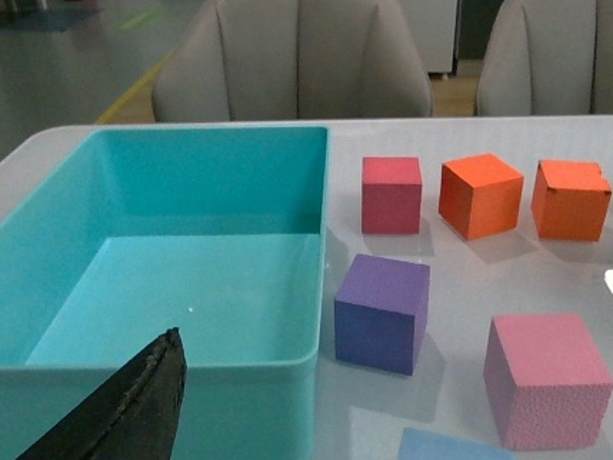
Does the spot at pixel (326, 10) or the spot at pixel (527, 279) sit farther from the camera? the spot at pixel (326, 10)
Pick the nearer of the spot at pixel (455, 306) and the spot at pixel (296, 406). the spot at pixel (296, 406)
depth from camera for the spot at pixel (113, 405)
I need it in centimeters. approx. 8.2 cm
The spot at pixel (565, 230) — depth? I need it in centimeters. approx. 54.5 cm
I'm checking: the spot at pixel (340, 269) further than 92 cm from the camera? no
Not the pixel distance, the real one: how far is the spot at pixel (340, 269) from the spot at pixel (296, 406)? I need it in centimeters. approx. 23.0 cm
